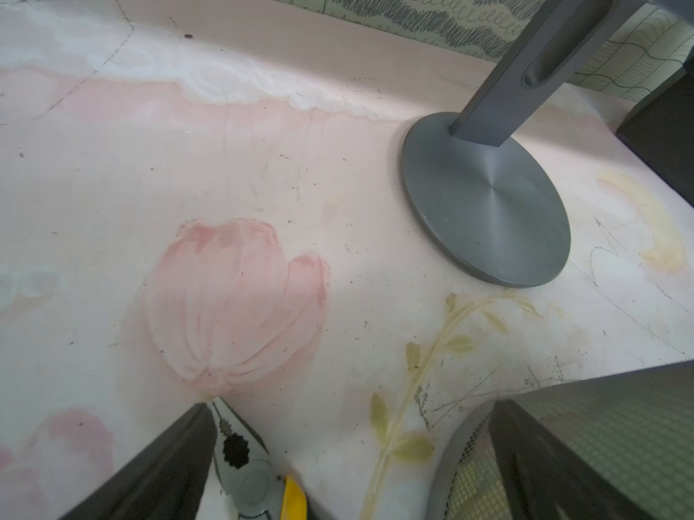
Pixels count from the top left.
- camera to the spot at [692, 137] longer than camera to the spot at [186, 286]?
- Yep.
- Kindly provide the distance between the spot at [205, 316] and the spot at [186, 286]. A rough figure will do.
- About 2 centimetres.
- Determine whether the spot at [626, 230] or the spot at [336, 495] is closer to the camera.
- The spot at [336, 495].
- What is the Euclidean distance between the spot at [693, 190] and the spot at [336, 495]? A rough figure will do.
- About 63 centimetres.
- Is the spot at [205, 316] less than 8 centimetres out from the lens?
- Nope.
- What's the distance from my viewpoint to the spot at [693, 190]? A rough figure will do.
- About 43 centimetres.
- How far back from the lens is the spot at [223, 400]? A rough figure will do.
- About 16 centimetres.
